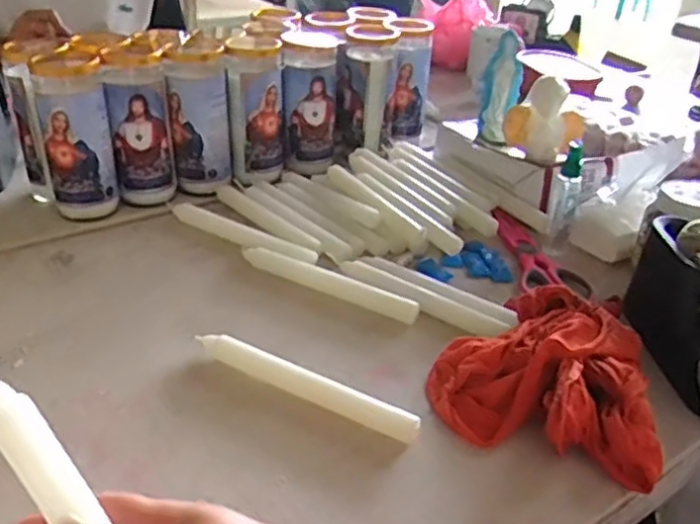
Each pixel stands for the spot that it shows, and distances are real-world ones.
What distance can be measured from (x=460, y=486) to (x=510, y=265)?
34.5 cm

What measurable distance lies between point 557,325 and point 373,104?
0.510 m

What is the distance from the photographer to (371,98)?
3.288 ft

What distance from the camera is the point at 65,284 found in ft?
2.420

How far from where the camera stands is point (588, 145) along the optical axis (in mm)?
1112

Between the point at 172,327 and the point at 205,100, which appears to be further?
the point at 205,100

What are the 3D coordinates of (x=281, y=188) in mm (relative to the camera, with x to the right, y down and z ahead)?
(-89, -96, 906)

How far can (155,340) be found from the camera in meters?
0.649

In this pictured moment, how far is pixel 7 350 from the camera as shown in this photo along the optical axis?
63.6 cm

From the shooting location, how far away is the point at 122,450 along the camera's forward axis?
1.758 feet

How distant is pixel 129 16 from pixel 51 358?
110.1 centimetres

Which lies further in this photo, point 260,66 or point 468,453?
point 260,66

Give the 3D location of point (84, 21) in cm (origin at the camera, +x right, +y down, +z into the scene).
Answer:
(-53.1, -48.3, 140.3)

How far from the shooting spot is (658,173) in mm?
853

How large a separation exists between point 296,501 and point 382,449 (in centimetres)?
7.8

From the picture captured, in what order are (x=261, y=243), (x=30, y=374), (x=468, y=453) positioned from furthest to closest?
(x=261, y=243) > (x=30, y=374) > (x=468, y=453)

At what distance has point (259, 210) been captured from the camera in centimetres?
86.1

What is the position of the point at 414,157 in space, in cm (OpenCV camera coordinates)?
(8.9, -14.5, 95.5)

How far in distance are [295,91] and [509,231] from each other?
1.117 ft

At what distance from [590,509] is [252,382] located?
0.290 m

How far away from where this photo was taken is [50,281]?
742 mm

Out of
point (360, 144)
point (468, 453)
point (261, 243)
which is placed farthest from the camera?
point (360, 144)

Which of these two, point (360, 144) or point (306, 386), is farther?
point (360, 144)
